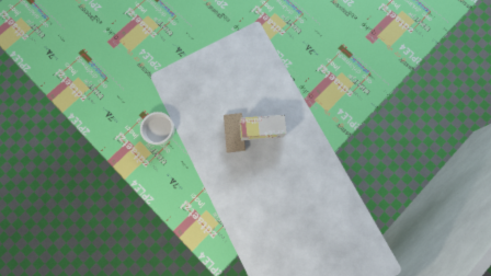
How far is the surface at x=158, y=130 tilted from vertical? approximately 90 deg
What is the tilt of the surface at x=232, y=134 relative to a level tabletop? approximately 0 deg
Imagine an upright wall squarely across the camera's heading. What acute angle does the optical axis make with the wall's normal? approximately 79 deg
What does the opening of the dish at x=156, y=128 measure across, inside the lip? approximately 6.8 centimetres
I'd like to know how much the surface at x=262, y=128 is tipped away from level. approximately 11 deg
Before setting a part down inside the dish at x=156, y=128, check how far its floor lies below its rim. approximately 2.4 centimetres
